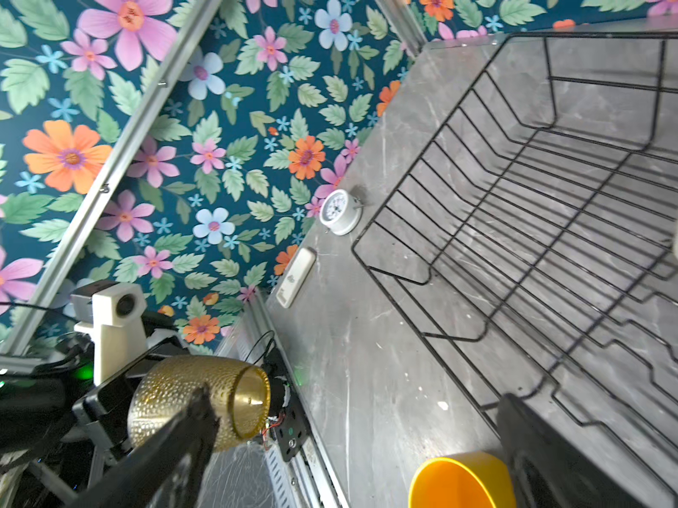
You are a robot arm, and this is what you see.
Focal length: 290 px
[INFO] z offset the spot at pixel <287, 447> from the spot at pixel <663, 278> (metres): 0.274
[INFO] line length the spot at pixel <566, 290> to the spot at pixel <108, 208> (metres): 0.779
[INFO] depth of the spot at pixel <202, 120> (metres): 0.598
